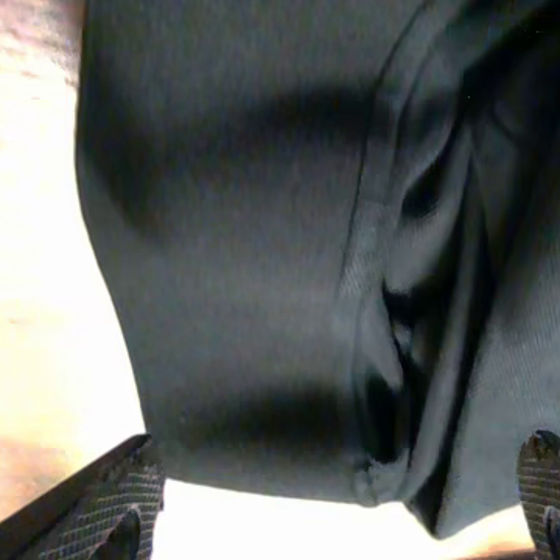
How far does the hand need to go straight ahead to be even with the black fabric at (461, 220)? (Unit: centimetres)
6.0 centimetres more.
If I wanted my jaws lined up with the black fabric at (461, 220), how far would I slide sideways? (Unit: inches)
About 1.3 inches to the right, I think.
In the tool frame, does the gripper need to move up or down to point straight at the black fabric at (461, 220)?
Move the gripper up.
